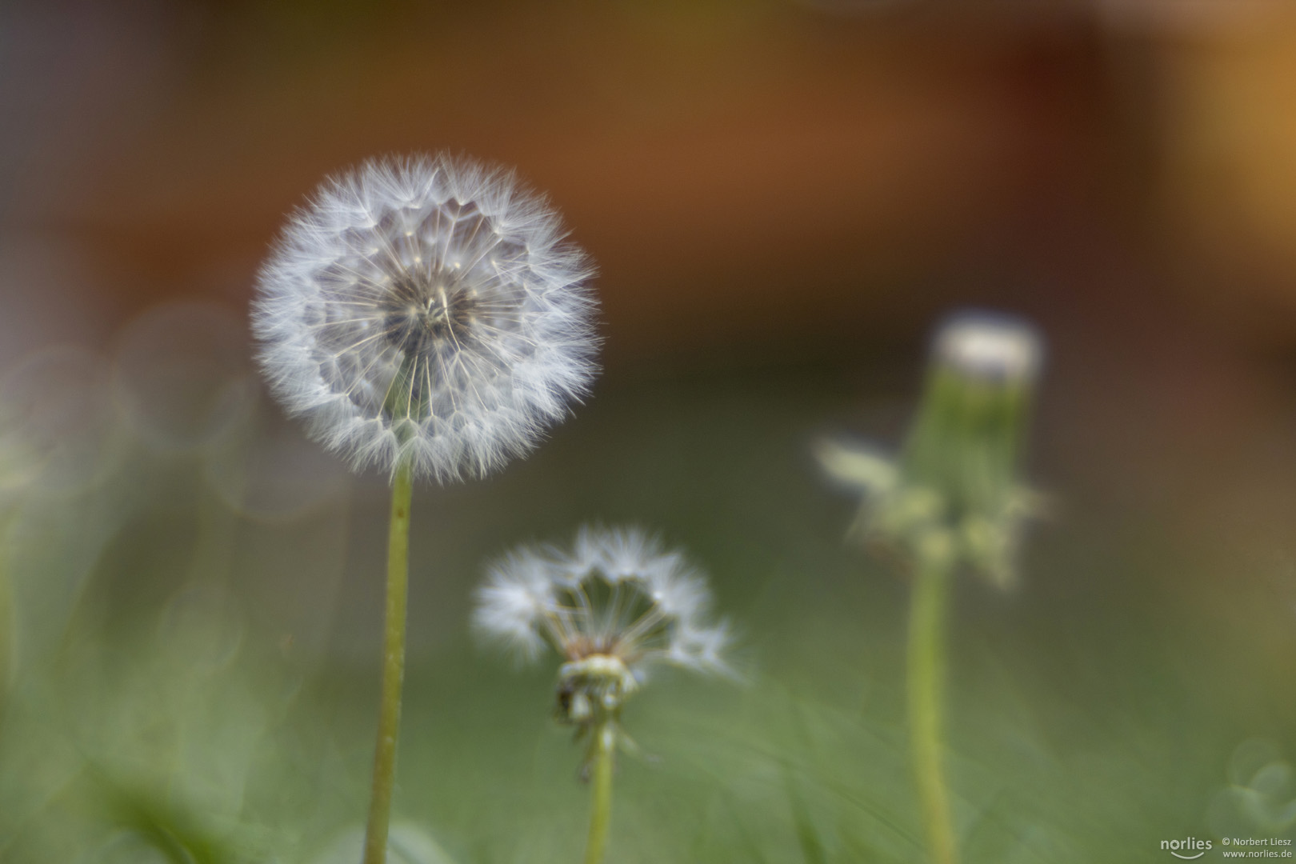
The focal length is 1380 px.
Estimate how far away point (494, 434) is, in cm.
18.0
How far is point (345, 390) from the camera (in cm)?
17.9
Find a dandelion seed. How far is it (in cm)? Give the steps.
Position in the image: (426, 316)
Edges: (258, 282), (595, 350)
Size in the image = √((595 - 258)² + (350 - 282)²) = 344 px
Actual size ≈ 4.5 cm
Distance = focal length · actual size / size in the image = 1380 · 4.5 / 344 = 18.1 cm
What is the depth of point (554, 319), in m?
0.188
